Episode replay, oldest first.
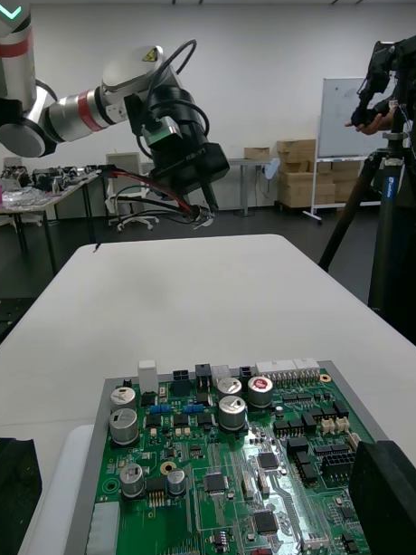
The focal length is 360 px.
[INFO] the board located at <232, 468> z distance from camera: 20.9cm
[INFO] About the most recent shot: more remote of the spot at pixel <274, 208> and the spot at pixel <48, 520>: the spot at pixel <274, 208>
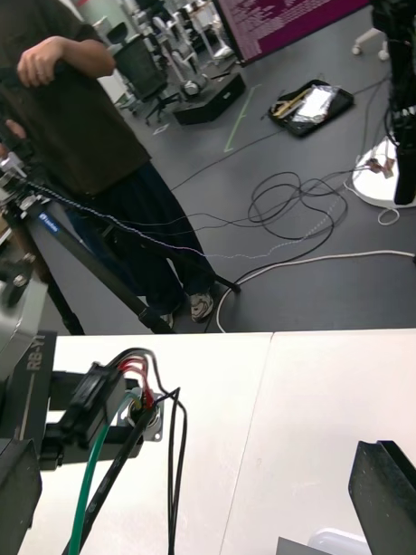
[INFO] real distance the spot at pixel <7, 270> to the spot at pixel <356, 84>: 296.3cm
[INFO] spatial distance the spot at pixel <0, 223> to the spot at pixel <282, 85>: 377.4cm
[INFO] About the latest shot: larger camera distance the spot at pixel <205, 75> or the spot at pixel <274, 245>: the spot at pixel <205, 75>
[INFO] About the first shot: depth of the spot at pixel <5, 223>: 477.4cm
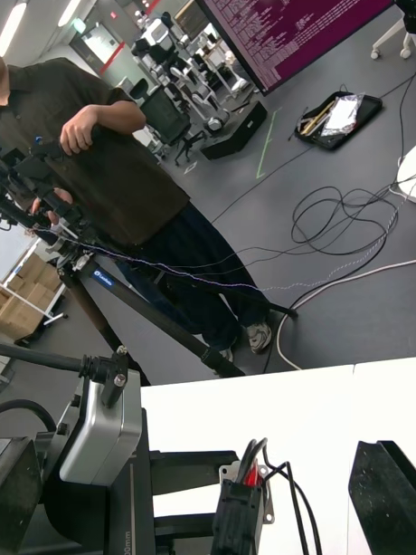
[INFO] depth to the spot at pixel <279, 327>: 172.4cm
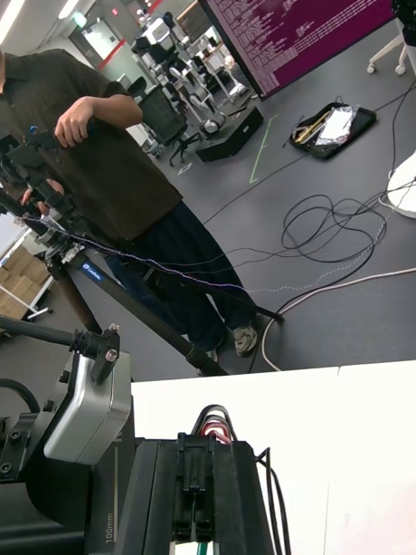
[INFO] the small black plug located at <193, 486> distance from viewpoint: 9.0cm
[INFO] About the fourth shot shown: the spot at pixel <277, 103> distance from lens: 393.4cm
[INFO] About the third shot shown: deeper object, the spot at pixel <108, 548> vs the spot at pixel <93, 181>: the spot at pixel <93, 181>
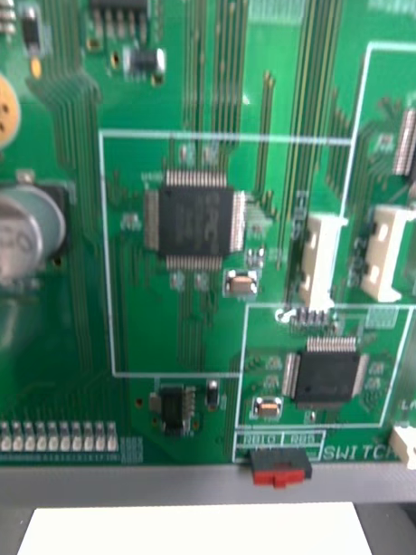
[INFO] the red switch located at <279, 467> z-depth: 6.0cm
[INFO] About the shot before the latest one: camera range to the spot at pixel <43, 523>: 15.8cm
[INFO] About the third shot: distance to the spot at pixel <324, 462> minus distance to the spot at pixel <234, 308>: -132.0cm
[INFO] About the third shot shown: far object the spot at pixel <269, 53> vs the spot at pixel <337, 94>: the spot at pixel <337, 94>
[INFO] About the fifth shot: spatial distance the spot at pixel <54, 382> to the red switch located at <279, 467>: 4.0cm
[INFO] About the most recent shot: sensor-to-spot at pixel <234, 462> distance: 6.4cm
